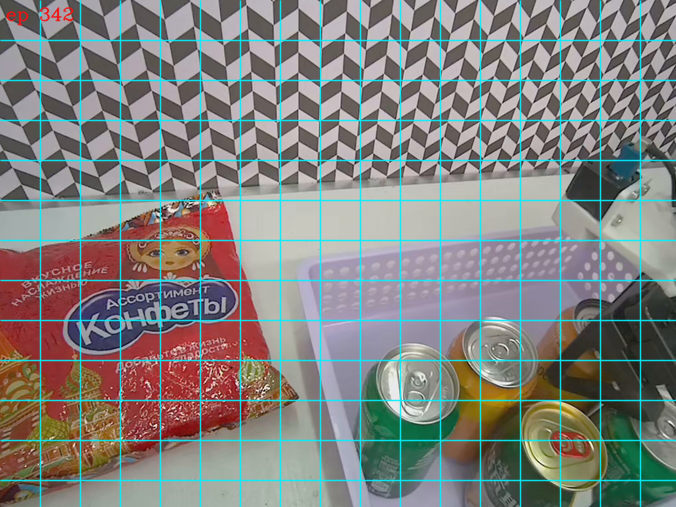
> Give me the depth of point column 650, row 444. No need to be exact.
around 0.26 m
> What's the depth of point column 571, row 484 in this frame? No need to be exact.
around 0.25 m
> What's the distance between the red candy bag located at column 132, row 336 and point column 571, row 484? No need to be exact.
around 0.32 m
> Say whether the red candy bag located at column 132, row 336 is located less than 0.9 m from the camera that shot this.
yes
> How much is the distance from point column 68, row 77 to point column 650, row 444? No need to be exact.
around 0.57 m
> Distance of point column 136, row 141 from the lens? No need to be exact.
around 0.52 m
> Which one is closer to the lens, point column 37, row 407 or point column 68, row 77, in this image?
point column 37, row 407
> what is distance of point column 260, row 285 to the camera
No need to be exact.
around 0.47 m
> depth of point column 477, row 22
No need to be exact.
around 0.52 m
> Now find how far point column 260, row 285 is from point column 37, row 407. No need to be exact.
around 0.21 m
